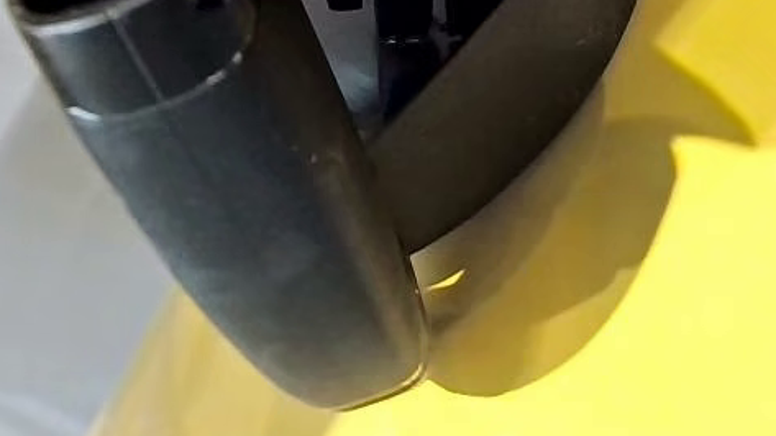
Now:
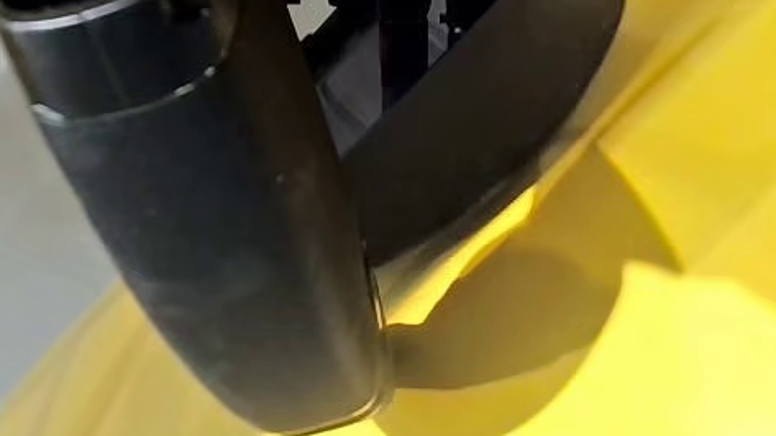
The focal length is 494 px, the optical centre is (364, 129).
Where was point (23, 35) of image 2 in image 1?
on the gripper
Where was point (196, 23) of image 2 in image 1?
on the gripper
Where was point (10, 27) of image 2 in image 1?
on the gripper
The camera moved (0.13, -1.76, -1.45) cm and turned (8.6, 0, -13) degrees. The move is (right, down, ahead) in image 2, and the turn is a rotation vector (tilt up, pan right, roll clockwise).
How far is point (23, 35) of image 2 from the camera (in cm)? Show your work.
Same point in image 1: it moves with the camera, so can't triangulate
Depth by eye ≈ 5.0 cm
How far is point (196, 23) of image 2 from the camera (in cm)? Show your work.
Same point in image 1: it moves with the camera, so can't triangulate
Depth by eye ≈ 5.4 cm
